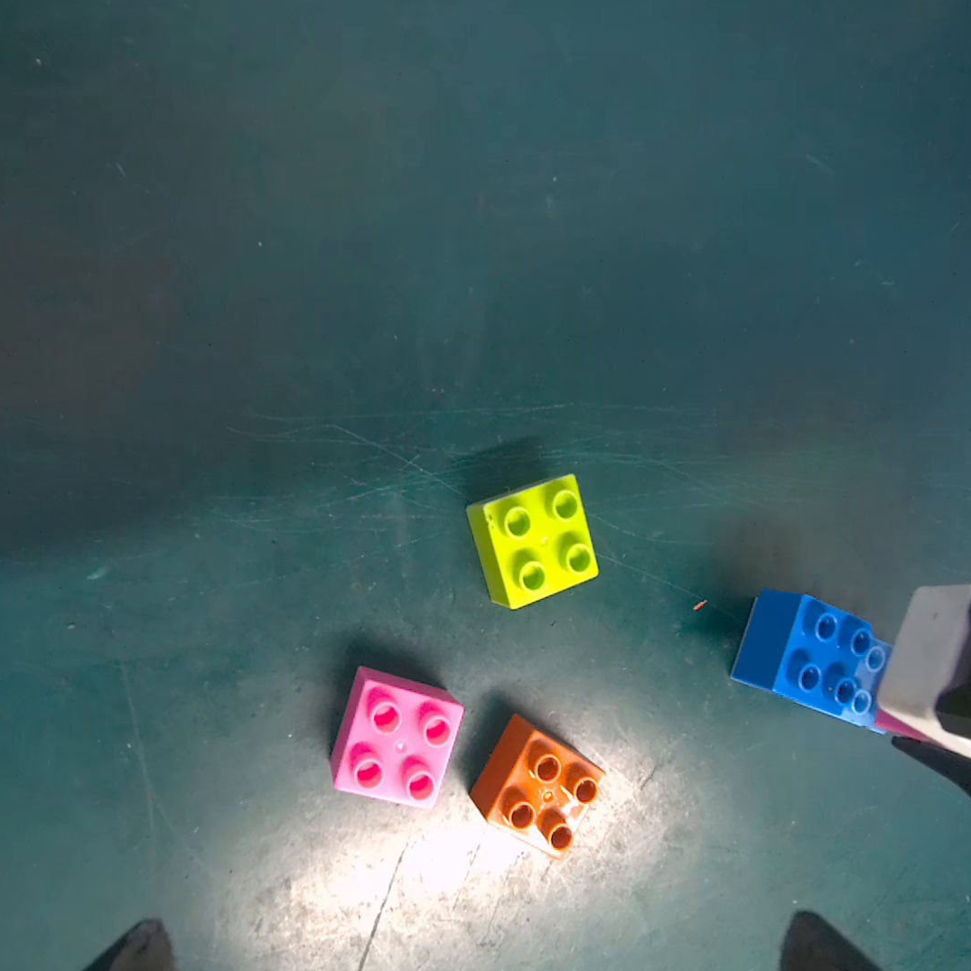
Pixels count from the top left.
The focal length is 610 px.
- How far off is the lego located at 400,719 from the hand's fingertips? No need to be exact.
- Measured from the fingertips, the lego located at 400,719 is 9 cm away.
- In this picture, the lime-green studded plastic brick is left of the gripper or right?
- Relative to my fingers, the lime-green studded plastic brick is on my right.
- Along the approach direction, how far must the gripper still advance to reach the lime-green studded plastic brick? No need to be exact.
- The fingertips would come level with the lime-green studded plastic brick after a forward move of 10 cm.
